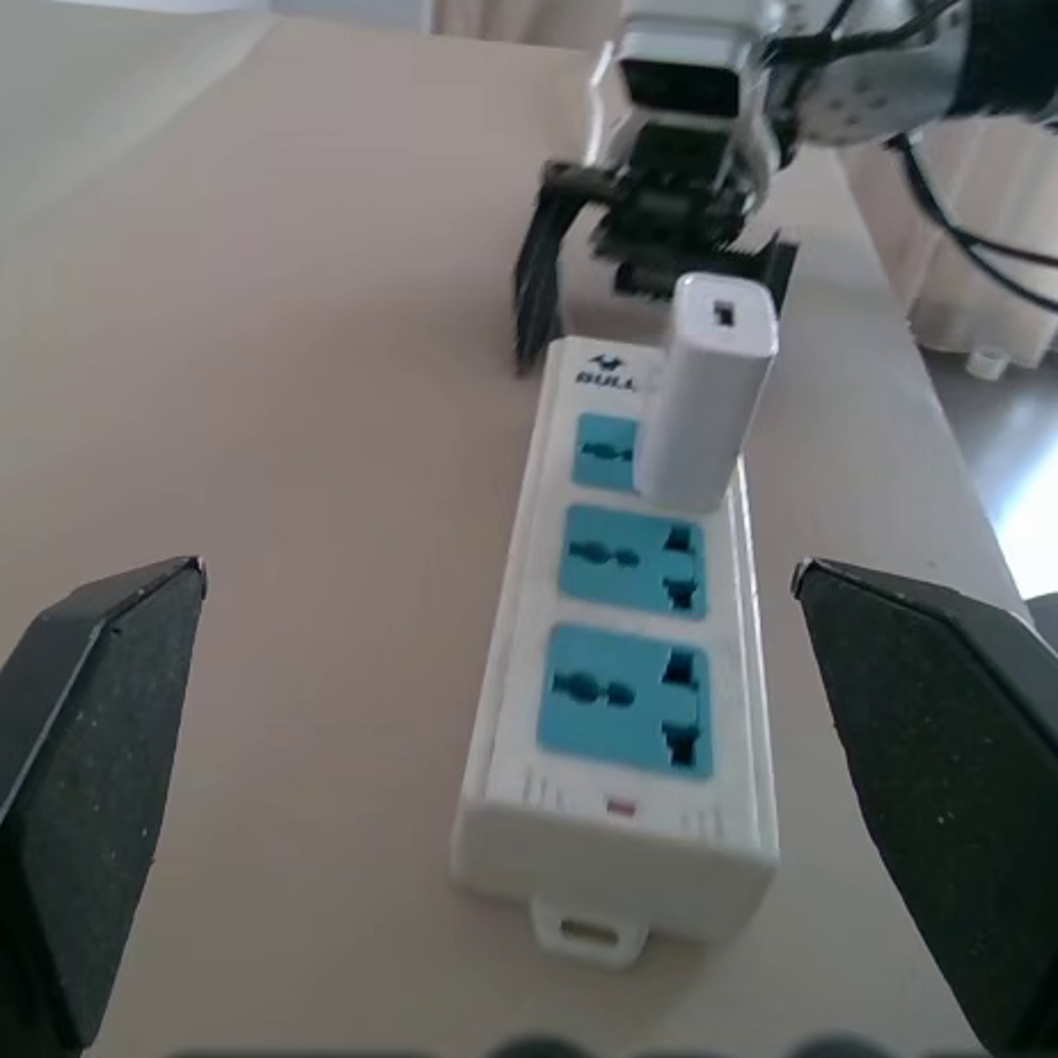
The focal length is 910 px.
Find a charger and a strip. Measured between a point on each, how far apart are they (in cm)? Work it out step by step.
Charger: at (701, 392), depth ≈ 19.8 cm
Strip: at (626, 658), depth ≈ 18.2 cm
Difference in the image plane ≈ 6.0 cm
Depth difference = 19.8 − 18.2 = 1.6 cm
Total distance = √(difference in the image plane² + depth difference²) = √(6.0² + 1.6²) = 6.2 cm
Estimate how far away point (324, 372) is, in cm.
32.1
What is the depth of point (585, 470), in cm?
22.6
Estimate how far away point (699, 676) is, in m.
0.179
